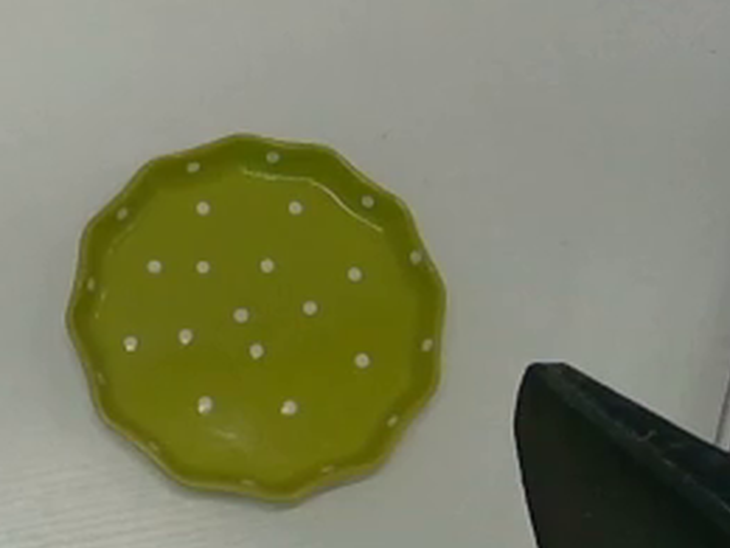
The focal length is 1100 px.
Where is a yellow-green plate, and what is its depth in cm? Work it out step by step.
Pixel: (256, 310)
Edge pixels: (70, 291), (439, 344)
Span in the image = sqrt((439 - 70)^2 + (344 - 291)^2) = 373 px
True span ≈ 19.3 cm
Depth = focal length * true span / span in the image = 1100 * 19.3 / 373 = 56.9 cm
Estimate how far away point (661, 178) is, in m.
0.641
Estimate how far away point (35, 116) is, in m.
0.615
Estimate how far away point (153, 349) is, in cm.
56.6
